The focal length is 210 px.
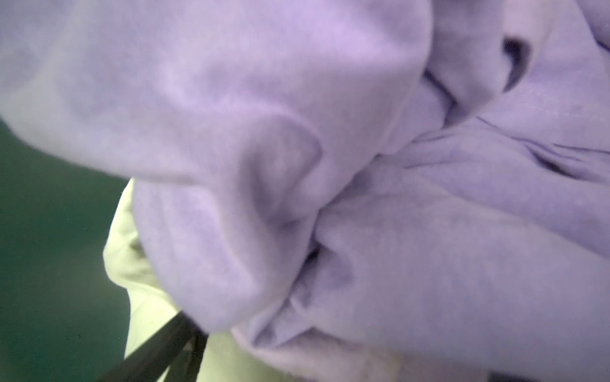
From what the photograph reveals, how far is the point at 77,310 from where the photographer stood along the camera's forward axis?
0.560ft

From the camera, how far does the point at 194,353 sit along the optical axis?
0.085 m

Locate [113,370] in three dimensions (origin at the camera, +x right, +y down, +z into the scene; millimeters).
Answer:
(-50, 45, 56)

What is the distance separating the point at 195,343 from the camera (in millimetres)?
84

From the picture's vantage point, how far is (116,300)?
0.570 feet

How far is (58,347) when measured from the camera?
0.514 ft

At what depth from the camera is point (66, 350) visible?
0.511 feet

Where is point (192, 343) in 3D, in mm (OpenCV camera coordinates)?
(-44, 57, 83)

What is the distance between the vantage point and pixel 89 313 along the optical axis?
16.9 cm

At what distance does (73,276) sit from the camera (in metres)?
0.188

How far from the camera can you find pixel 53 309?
173mm
